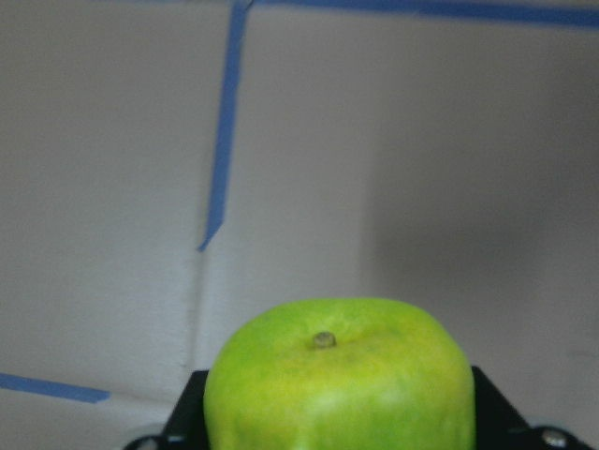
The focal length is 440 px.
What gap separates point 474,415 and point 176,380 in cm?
18.9

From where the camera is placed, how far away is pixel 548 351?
9.23 inches

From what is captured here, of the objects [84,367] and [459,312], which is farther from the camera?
[84,367]

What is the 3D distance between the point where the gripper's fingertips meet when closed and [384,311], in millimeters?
35

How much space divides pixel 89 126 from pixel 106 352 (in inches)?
5.35

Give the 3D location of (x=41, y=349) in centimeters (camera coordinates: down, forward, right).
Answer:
(7.8, 27.2, -16.3)

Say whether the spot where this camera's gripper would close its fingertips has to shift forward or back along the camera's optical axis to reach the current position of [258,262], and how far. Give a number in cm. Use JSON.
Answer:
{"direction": "forward", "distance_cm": 8.9}

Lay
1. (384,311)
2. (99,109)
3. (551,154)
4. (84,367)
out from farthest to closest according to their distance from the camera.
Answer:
(84,367), (99,109), (551,154), (384,311)

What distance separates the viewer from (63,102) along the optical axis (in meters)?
0.25

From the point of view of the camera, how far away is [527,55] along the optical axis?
21.9cm

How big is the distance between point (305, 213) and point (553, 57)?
0.488 ft

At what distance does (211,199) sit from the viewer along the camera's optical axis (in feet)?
0.81

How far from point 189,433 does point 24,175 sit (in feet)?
0.71

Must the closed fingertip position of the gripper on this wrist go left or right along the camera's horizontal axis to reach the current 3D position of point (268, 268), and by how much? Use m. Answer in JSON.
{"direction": "left", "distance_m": 0.031}

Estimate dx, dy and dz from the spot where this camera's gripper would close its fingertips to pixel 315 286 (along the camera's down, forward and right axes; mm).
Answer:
(-23, 86, -4)

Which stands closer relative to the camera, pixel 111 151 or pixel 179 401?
pixel 179 401

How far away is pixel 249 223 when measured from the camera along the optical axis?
0.25 meters

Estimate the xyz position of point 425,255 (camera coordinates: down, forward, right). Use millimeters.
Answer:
(17, 237, 67)

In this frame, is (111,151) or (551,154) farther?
(111,151)

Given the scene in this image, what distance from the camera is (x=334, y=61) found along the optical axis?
23.1 cm

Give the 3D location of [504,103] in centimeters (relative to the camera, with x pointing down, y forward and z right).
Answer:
(-6.2, 22.3, 10.4)

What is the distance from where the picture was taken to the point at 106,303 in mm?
263

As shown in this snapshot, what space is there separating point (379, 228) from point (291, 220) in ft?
0.16

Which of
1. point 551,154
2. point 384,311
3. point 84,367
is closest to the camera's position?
point 384,311

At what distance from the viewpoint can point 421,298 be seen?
0.24 m

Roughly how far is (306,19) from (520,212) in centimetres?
15.2

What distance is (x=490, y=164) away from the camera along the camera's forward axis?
0.23 metres
